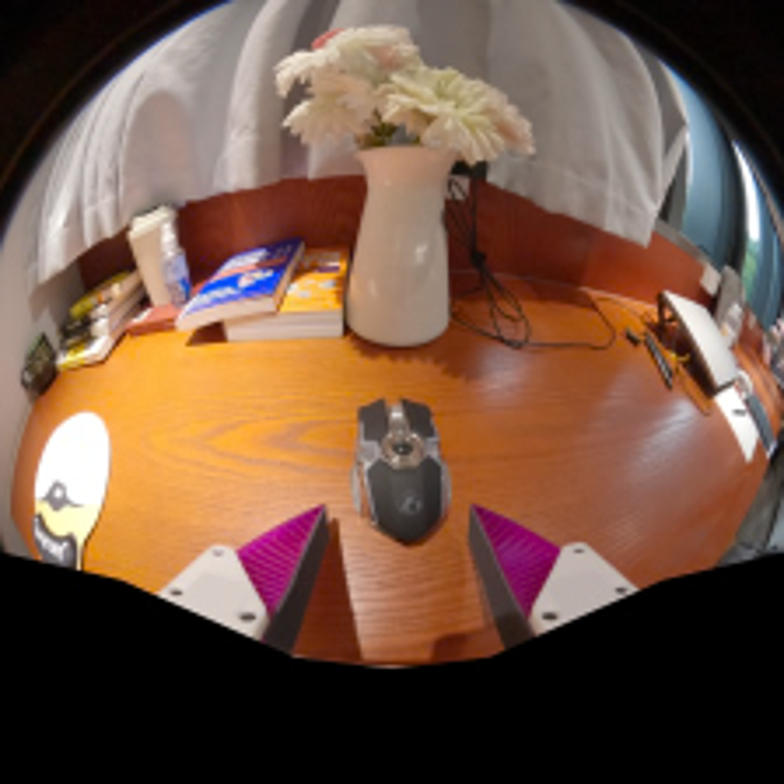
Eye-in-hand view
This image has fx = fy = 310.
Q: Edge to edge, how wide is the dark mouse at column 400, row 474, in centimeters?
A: Something like 6.2 centimeters.
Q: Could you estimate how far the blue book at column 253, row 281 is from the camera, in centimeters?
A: 34.3 centimeters, roughly.
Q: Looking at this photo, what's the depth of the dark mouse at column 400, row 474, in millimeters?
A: 194 millimeters, roughly.
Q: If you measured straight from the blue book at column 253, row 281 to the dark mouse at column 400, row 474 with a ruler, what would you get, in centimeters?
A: Roughly 30.4 centimeters in a straight line.
